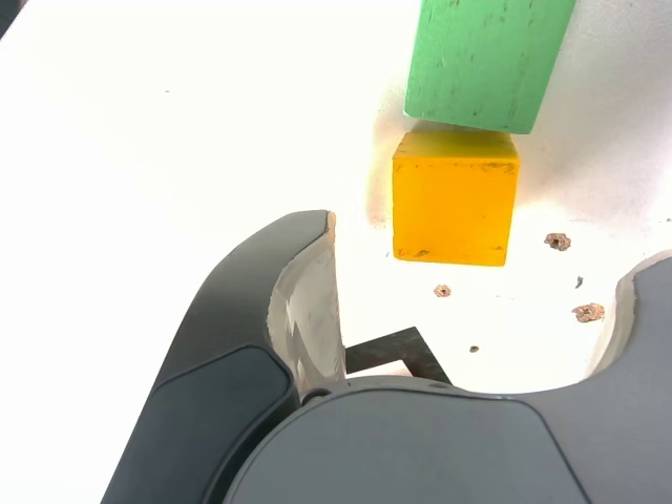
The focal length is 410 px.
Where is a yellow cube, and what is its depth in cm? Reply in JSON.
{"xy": [454, 177], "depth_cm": 13.3}
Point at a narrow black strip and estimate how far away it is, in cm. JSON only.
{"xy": [404, 345], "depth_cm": 22.5}
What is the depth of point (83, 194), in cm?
23.8
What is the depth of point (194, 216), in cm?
22.2
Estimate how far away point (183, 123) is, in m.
0.196
